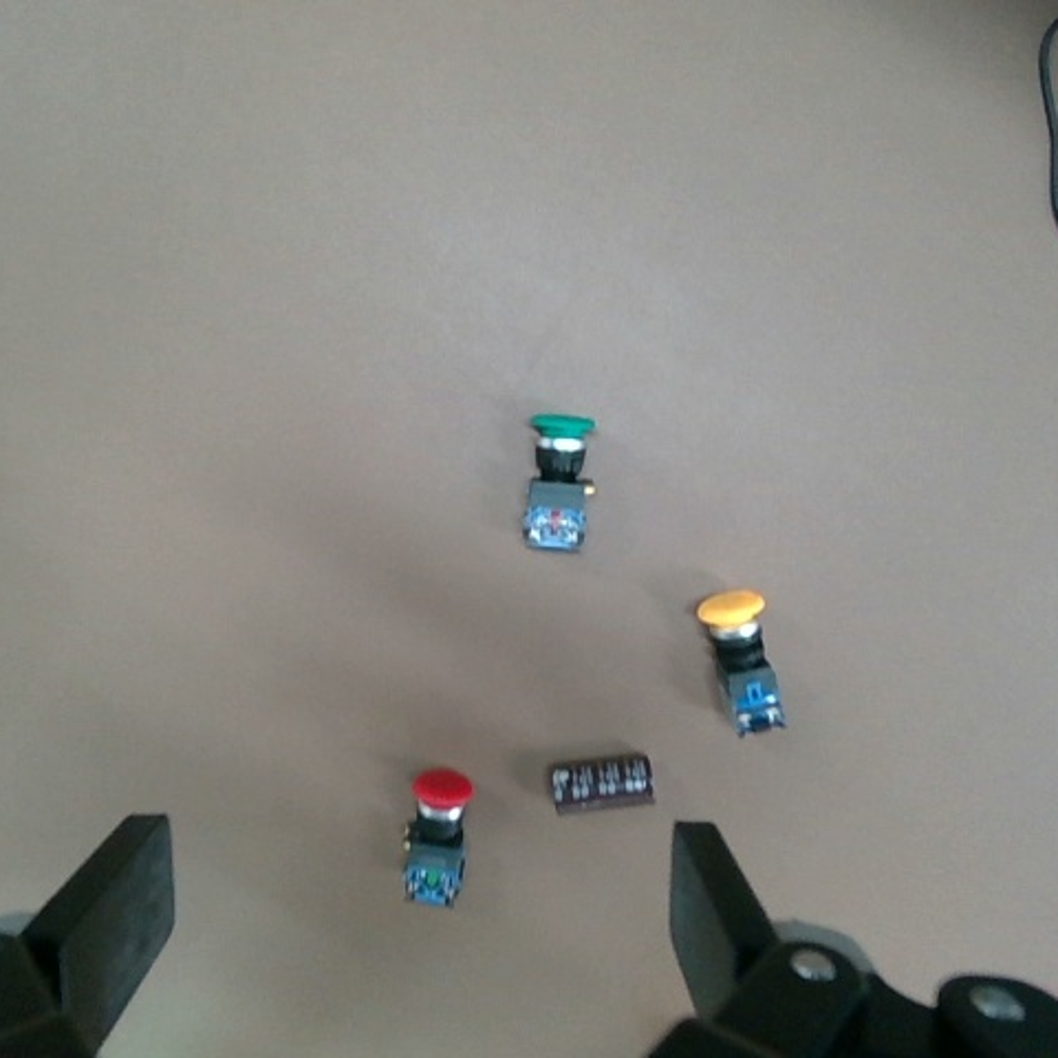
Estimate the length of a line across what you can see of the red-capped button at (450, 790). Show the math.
Real span ~ 3.7 cm
Edge pixels: (413, 790), (472, 790)
Span in the image = 472 - 413 = 59 px
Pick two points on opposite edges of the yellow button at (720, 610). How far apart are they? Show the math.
Real span ~ 3.7 cm
Edge pixels: (697, 614), (762, 605)
Span in the image = sqrt((762 - 697)**2 + (614 - 605)**2) = 66 px
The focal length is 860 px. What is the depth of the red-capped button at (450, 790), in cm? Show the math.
Depth = focal length * real span / span in the image = 860 * 3.7 / 59 = 53.9 cm
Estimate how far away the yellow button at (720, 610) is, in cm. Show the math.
Depth = focal length * real span / span in the image = 860 * 3.7 / 66 = 48.2 cm
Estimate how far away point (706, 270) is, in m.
0.502
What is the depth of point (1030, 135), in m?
0.479
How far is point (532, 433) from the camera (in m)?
0.521
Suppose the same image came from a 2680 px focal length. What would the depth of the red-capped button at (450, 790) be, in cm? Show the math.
Depth = focal length * real span / span in the image = 2680 * 3.7 / 59 = 168.1 cm
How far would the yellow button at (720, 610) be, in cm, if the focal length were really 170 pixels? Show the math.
Depth = focal length * real span / span in the image = 170 * 3.7 / 66 = 9.5 cm
